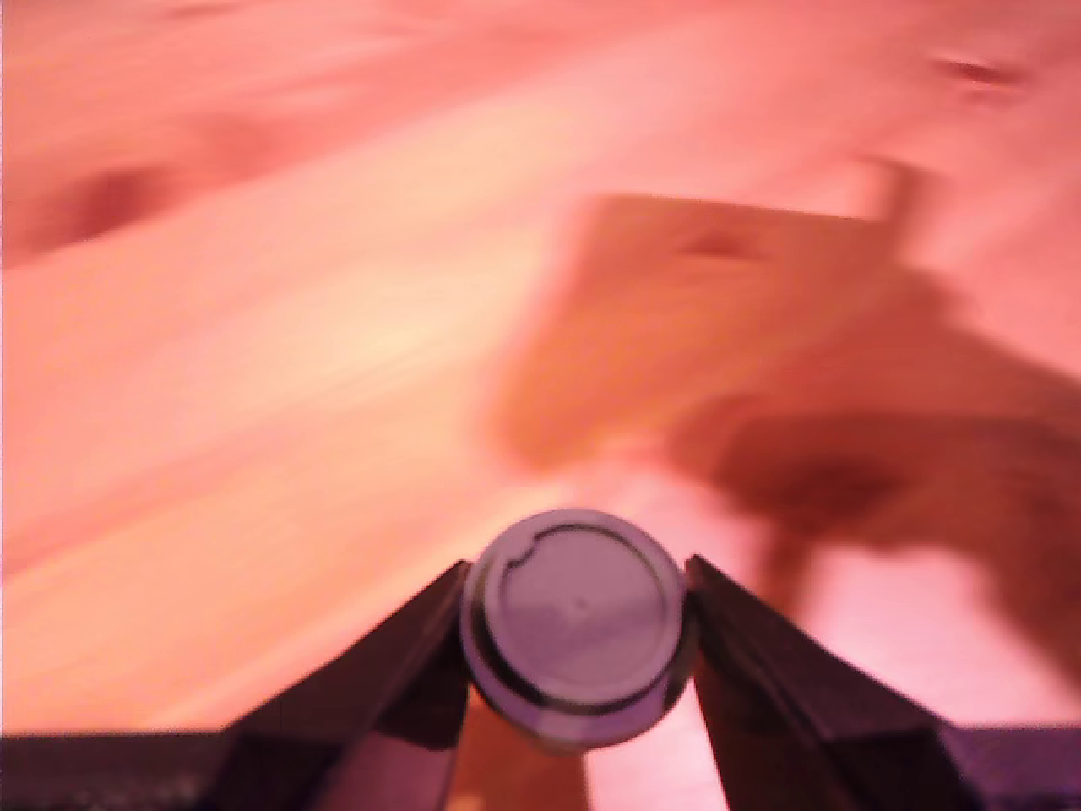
Input: check: width of the coffee capsule at (575,627) < 1.3 centimetres?
1) Yes 2) No
Output: 2
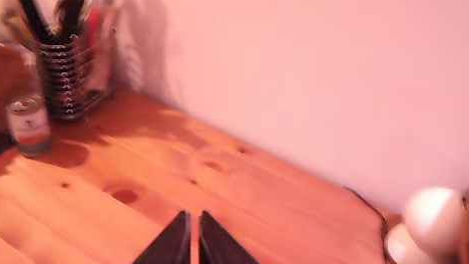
Input: check: width of the small tin can at (28,122) < 3.9 centimetres?
1) No 2) Yes
Output: 1
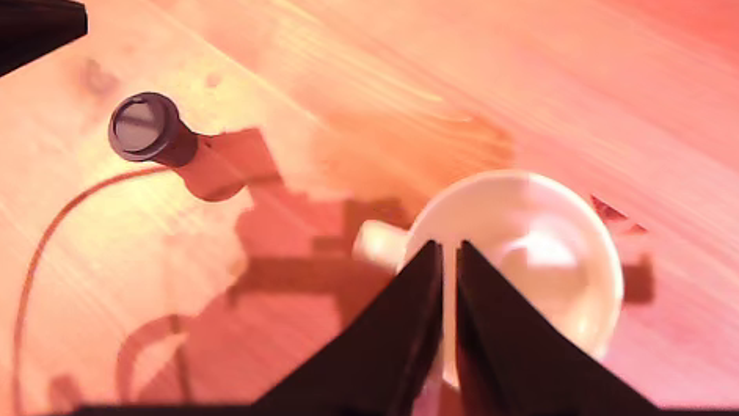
Input: check: width of the capsule at (152,131) < 9 centimetres?
1) No 2) Yes
Output: 2
